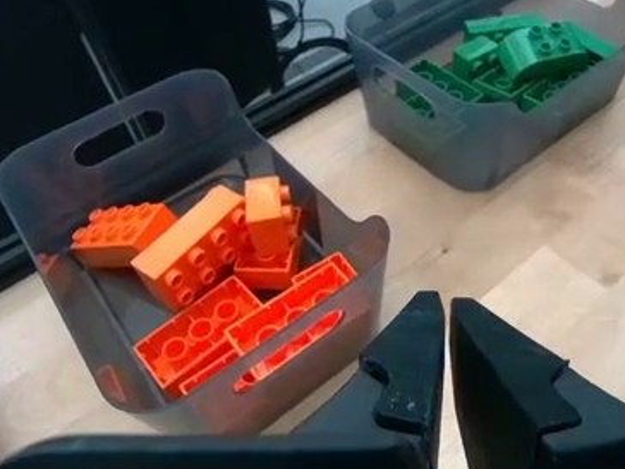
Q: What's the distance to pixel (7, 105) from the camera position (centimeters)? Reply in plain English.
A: The distance from the camera to pixel (7, 105) is 138.4 centimeters.
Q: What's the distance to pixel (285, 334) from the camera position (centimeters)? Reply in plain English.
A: The distance from the camera to pixel (285, 334) is 23.5 centimeters.
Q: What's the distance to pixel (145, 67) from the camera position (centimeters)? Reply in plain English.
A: The distance from the camera to pixel (145, 67) is 149.9 centimeters.
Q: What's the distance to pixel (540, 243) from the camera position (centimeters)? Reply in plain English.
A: The distance from the camera to pixel (540, 243) is 33.3 centimeters.
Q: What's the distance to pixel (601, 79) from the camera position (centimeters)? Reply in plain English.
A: The distance from the camera to pixel (601, 79) is 36.0 centimeters.
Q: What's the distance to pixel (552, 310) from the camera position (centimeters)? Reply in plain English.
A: The distance from the camera to pixel (552, 310) is 30.3 centimeters.
